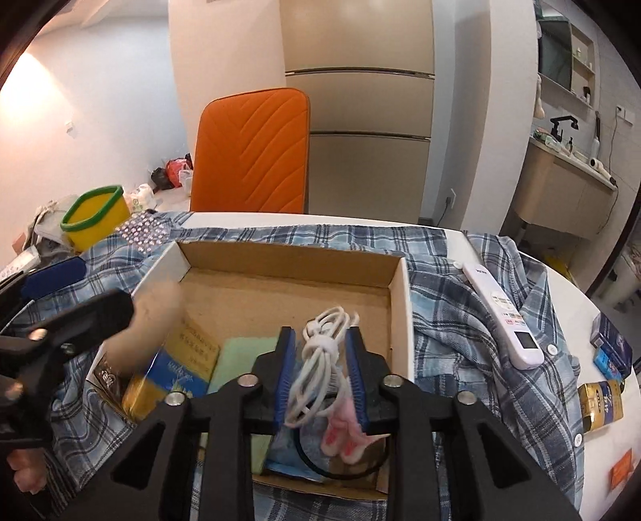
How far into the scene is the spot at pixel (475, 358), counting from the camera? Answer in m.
The camera sees the spot at pixel (475, 358) at a depth of 0.160 metres.
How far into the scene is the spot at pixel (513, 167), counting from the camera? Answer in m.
The camera sees the spot at pixel (513, 167) at a depth of 0.749 metres.
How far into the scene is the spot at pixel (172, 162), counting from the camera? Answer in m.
The camera sees the spot at pixel (172, 162) at a depth of 2.222 metres.
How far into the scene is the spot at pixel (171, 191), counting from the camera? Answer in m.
The camera sees the spot at pixel (171, 191) at a depth of 2.283 metres.
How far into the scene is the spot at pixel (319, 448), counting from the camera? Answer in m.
The camera sees the spot at pixel (319, 448) at a depth of 0.112 metres.
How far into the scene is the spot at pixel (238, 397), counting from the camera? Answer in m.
The camera sees the spot at pixel (238, 397) at a depth of 0.067 metres.
